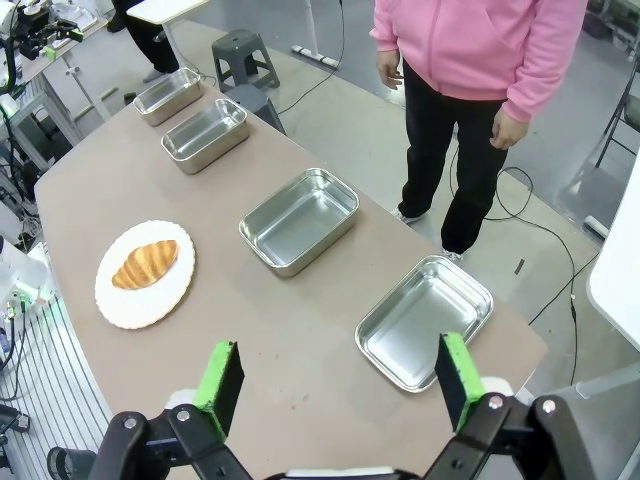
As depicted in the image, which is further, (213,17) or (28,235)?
(213,17)

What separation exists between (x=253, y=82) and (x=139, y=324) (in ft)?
7.274

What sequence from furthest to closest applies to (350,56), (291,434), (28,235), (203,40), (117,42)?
(117,42)
(203,40)
(350,56)
(28,235)
(291,434)

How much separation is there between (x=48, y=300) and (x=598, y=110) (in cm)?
323.6

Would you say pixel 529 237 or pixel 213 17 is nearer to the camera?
pixel 529 237

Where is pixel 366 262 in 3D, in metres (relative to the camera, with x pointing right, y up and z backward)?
(0.075, -0.024, -0.582)

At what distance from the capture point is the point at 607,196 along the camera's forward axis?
158.9cm

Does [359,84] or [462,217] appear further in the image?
[359,84]

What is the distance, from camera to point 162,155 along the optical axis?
2.569 ft

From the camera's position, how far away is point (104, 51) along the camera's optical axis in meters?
3.237

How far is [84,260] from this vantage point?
660 mm

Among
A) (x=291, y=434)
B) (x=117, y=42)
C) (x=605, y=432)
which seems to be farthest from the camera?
(x=117, y=42)

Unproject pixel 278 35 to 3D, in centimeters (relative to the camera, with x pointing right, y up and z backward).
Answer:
(-37.3, 189.5, -281.7)

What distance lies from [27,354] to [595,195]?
2.587 m

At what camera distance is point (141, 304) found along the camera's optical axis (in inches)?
22.83

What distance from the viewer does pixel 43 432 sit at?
60.8 centimetres

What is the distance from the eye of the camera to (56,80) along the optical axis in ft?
10.046

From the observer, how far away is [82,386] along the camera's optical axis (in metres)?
0.662

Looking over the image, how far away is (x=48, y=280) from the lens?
2.682 ft

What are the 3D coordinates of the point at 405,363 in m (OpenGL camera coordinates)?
(0.124, -0.168, -0.495)

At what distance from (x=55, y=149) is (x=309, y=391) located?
2027 millimetres

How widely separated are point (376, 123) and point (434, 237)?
85.0 centimetres

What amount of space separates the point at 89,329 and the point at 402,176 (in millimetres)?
1610
